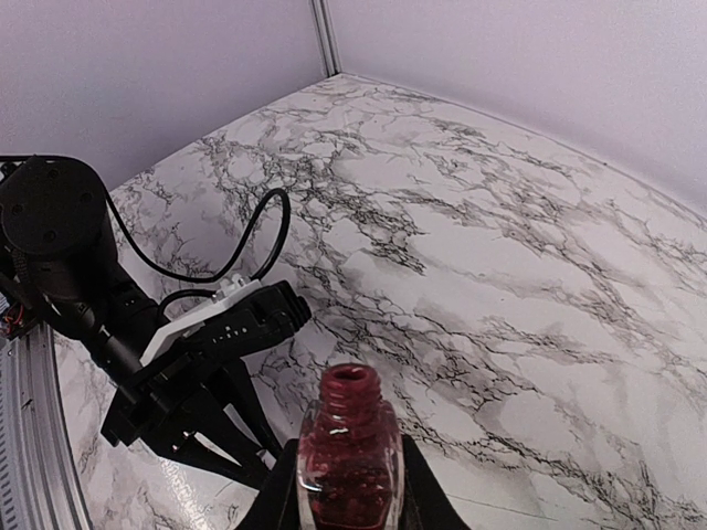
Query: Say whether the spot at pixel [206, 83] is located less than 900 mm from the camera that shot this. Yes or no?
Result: Yes
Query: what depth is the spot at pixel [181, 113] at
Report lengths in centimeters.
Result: Approx. 69 cm
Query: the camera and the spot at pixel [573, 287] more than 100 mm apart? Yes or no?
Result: Yes
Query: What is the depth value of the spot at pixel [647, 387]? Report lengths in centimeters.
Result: Approx. 23 cm
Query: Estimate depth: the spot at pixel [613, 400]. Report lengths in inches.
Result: Approx. 9 in
